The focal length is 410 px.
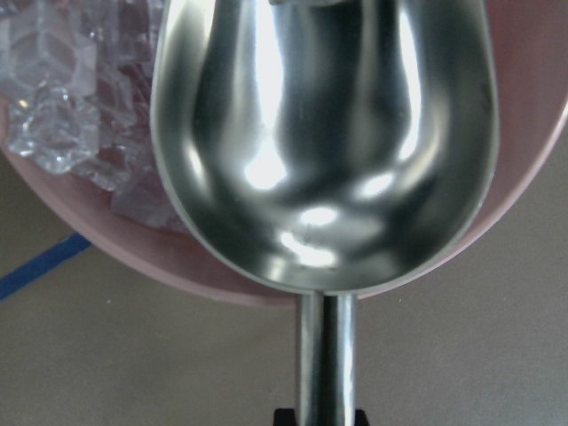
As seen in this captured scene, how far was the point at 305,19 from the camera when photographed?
0.12m

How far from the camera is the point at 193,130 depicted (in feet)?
0.41

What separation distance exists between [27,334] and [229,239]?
16.2 centimetres

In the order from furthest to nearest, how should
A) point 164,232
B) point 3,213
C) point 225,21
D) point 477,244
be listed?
1. point 477,244
2. point 3,213
3. point 164,232
4. point 225,21

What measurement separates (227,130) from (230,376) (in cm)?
16.2

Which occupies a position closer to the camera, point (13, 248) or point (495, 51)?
point (495, 51)

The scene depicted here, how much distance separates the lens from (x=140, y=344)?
0.23 m

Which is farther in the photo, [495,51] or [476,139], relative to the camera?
[495,51]

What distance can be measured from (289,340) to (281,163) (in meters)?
0.14

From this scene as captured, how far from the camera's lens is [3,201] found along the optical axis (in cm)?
20.6

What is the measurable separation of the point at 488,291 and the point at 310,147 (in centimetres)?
18.6

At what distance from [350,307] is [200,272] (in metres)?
0.05

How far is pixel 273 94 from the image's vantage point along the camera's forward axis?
127 mm

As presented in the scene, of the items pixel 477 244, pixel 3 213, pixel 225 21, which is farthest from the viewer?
pixel 477 244

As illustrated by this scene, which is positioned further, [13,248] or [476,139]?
[13,248]

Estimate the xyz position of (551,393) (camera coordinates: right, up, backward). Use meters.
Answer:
(0.176, -0.120, -0.270)

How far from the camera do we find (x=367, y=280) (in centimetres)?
11.7

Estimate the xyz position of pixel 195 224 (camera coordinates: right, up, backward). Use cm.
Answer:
(-2.6, -0.4, -12.0)

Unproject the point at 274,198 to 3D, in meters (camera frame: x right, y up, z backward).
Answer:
(-0.003, 0.004, -0.127)

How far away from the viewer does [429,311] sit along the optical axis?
24.9cm

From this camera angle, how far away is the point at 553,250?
25.7 cm

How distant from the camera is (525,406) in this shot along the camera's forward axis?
268mm

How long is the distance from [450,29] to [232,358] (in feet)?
0.64
